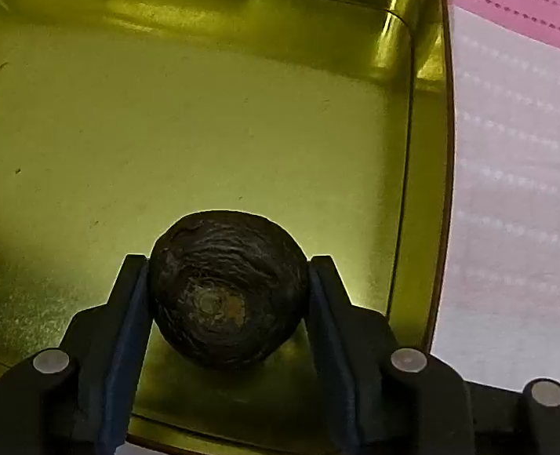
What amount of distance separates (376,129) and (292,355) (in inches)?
3.35

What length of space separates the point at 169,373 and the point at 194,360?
0.125ft

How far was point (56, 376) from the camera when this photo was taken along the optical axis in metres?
0.075

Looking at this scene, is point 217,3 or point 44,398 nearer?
point 44,398

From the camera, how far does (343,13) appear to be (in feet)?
0.614

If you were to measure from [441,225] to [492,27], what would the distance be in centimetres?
13.6

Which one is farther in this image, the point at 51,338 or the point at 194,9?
the point at 194,9

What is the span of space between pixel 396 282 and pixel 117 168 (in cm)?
10.3

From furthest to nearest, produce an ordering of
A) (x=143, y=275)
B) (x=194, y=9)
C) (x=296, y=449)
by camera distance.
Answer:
(x=194, y=9)
(x=296, y=449)
(x=143, y=275)

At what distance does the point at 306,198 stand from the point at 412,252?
44 millimetres

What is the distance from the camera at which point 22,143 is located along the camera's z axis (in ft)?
0.538

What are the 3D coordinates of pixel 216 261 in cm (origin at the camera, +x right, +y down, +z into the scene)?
(-1.4, 0.8, 10.6)

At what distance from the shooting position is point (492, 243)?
160mm

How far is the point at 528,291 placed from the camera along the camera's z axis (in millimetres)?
155

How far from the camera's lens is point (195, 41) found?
18.1cm

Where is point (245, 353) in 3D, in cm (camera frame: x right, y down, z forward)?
(-0.7, 2.9, 10.8)

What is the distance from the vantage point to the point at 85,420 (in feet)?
0.231

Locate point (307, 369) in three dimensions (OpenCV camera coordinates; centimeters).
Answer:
(0.9, 4.4, 14.5)

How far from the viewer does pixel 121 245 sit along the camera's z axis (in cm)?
15.5

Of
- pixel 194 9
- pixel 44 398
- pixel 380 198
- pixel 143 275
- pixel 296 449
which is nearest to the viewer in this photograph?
pixel 44 398

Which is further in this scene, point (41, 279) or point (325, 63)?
point (325, 63)

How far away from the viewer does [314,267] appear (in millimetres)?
115

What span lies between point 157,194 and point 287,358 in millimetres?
70
